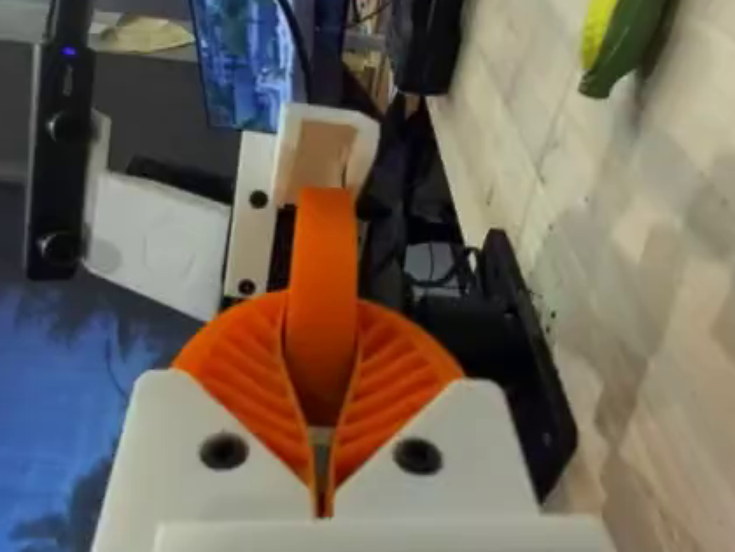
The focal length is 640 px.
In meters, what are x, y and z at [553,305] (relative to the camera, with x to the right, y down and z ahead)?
(0.114, 0.018, 0.410)

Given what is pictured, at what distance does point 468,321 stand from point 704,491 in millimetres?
185

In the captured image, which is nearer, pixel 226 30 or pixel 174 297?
pixel 174 297

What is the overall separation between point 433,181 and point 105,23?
2426mm

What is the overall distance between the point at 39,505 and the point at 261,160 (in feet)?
6.955

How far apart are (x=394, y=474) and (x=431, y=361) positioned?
3.6cm

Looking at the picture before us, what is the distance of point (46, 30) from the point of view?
0.305m

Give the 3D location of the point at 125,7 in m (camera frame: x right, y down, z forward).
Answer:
(-1.120, -1.242, 2.861)

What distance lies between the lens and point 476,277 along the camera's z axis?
51.8 centimetres

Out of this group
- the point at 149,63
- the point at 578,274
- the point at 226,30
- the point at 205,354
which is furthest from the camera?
the point at 149,63

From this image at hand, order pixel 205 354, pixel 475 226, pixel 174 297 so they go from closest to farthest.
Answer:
pixel 205 354
pixel 174 297
pixel 475 226

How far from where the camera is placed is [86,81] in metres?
0.315

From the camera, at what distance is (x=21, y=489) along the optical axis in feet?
6.489

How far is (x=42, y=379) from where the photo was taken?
223.0cm

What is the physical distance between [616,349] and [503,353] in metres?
0.096

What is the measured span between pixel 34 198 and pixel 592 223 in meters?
0.306

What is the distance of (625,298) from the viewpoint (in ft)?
1.090

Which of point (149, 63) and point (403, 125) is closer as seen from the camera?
point (403, 125)

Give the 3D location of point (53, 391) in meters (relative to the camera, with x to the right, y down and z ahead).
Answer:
(-1.133, 0.419, 2.208)

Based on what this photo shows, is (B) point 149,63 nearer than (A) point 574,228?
No

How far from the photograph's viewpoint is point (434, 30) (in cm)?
68.0

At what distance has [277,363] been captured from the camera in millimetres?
136

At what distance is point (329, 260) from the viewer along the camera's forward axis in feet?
0.516
